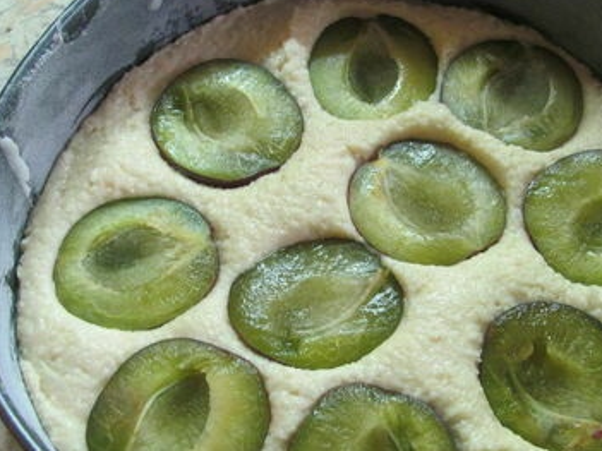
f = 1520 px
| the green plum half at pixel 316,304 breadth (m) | 0.035 |
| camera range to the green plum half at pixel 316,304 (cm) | 42.8 |
